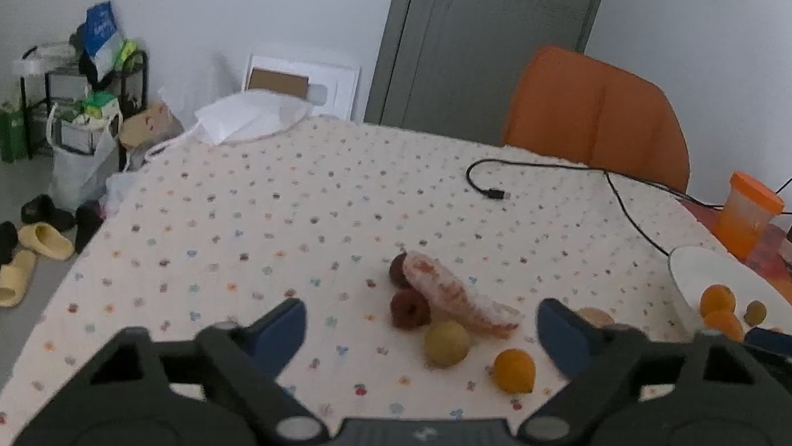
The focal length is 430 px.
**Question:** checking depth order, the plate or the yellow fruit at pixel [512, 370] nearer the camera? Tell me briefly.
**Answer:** The yellow fruit, I think.

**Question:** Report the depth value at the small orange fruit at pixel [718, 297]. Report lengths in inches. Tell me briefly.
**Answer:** Somewhere near 12.4 inches.

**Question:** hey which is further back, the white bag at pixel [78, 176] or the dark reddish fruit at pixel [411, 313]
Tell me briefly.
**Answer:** The white bag is the farther one.

